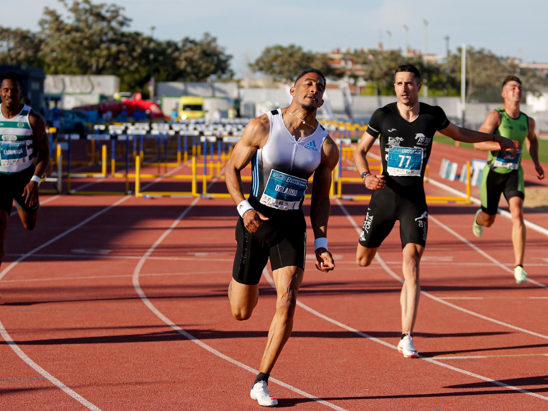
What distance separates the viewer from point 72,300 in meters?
7.73

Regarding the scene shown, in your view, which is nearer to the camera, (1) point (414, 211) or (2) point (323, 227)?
(2) point (323, 227)

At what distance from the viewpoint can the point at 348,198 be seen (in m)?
18.0

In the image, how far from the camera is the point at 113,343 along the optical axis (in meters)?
6.08

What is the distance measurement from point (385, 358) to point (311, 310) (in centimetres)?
171

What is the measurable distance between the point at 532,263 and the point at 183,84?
66.7 metres

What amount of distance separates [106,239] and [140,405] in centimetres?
775

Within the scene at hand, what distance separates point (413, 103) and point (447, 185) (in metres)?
16.0

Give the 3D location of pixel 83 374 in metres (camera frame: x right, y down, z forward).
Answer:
(-1.26, 1.12, 5.23)

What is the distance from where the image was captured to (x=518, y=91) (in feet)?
26.8

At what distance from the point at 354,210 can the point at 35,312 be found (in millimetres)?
10113

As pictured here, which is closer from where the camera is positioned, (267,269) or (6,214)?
(6,214)

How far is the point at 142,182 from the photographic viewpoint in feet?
73.9

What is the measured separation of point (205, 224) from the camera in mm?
14055

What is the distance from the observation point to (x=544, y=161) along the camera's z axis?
34.0m

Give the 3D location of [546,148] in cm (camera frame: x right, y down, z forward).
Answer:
(1514, -317, 4418)

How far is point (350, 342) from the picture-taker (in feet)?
20.6

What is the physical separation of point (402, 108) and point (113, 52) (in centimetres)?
7445

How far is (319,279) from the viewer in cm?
912

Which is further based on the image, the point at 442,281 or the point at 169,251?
the point at 169,251

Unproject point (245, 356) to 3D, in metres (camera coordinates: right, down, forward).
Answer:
(-0.21, 1.11, 5.78)

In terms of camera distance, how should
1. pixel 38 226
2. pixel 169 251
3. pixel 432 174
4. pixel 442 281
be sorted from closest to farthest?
pixel 442 281 < pixel 169 251 < pixel 38 226 < pixel 432 174

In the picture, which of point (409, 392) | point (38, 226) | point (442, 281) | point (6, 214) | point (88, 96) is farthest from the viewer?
point (88, 96)
